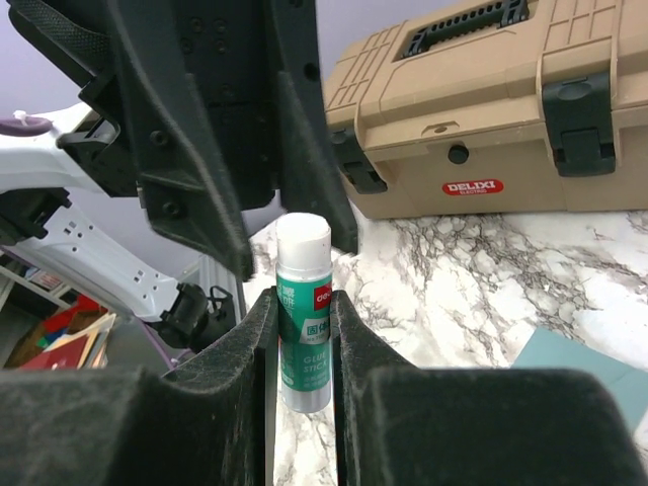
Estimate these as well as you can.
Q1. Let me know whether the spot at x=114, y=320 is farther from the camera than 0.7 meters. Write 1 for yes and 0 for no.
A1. 1

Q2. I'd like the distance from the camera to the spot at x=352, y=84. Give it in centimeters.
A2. 53.3 centimeters

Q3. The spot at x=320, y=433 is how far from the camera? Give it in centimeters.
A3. 49.0 centimeters

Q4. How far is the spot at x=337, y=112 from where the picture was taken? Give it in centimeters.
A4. 51.0 centimeters

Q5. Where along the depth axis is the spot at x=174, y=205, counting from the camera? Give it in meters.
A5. 0.169 meters

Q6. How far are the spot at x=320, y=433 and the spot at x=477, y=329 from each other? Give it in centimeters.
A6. 23.0 centimeters

